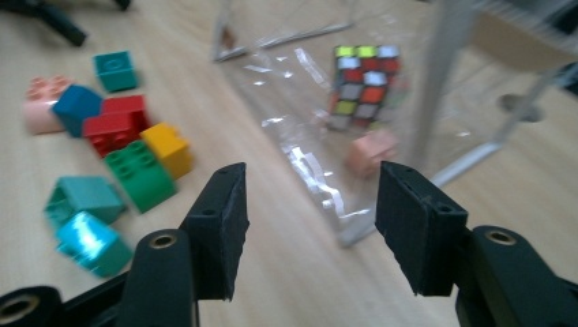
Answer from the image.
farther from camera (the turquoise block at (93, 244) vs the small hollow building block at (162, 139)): the small hollow building block
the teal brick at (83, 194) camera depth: 8in
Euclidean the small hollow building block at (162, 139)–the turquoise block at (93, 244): 3in
